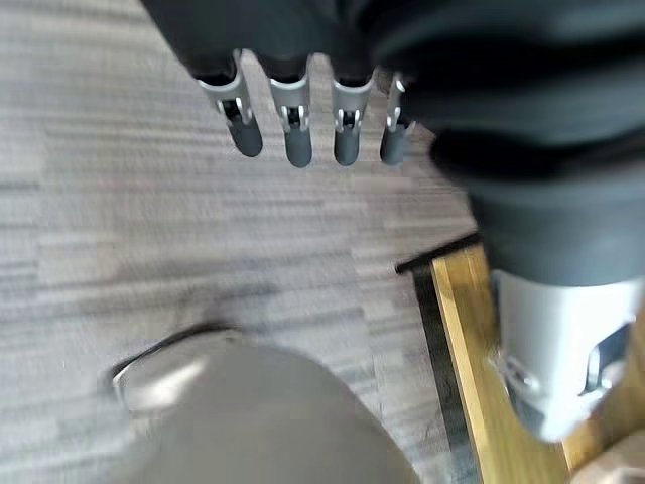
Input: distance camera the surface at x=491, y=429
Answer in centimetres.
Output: 57.7 cm.
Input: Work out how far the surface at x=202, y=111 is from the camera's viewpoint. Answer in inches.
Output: 25.3 in.
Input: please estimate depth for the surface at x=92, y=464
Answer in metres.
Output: 0.451 m.
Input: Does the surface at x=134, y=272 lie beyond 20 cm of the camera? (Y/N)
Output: Y.
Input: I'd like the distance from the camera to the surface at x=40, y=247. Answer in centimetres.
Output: 49.3 cm.
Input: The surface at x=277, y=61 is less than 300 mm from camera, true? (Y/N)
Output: Y.
